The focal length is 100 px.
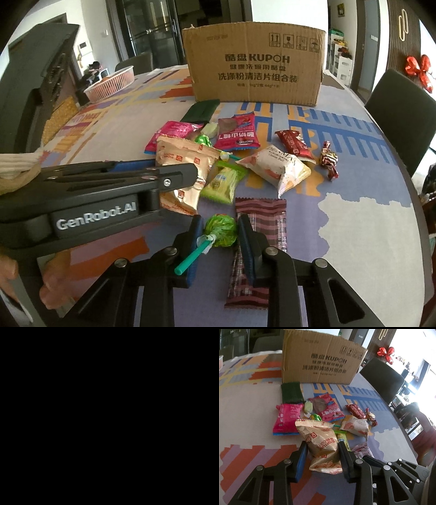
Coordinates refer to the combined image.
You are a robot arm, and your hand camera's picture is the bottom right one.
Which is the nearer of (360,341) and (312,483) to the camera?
(312,483)

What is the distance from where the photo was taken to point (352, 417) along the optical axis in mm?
195

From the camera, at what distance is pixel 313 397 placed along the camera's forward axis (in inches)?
8.55

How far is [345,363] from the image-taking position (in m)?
0.24

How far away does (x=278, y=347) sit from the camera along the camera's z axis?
0.51m

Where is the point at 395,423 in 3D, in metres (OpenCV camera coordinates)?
(0.241, 0.022, 0.275)

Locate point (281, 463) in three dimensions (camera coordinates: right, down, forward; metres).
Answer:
(-0.042, 0.042, 0.072)

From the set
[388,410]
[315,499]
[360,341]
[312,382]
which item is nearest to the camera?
[315,499]

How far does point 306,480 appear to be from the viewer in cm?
11.4

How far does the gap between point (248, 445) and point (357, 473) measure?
16.2 cm

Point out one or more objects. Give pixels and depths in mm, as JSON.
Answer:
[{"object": "cardboard box", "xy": [322, 360], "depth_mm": 213}]

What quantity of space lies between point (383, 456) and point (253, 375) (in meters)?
0.45

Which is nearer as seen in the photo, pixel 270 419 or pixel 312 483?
pixel 312 483

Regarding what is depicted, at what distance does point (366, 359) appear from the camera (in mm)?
2116

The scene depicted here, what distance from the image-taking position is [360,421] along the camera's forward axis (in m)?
0.18

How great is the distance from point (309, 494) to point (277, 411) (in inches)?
6.39

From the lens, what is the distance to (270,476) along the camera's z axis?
0.190 ft

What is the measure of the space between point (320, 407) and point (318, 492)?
0.16 meters
